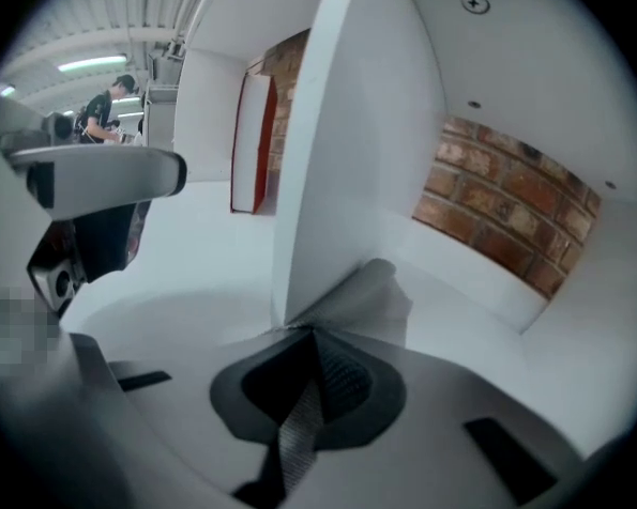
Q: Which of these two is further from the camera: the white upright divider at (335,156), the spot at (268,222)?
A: the spot at (268,222)
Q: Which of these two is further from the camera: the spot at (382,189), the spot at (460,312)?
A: the spot at (460,312)
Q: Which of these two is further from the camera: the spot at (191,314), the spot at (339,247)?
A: the spot at (191,314)
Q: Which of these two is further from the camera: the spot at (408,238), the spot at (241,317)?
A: the spot at (408,238)
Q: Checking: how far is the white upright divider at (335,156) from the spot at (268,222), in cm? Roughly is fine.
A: roughly 27 centimeters
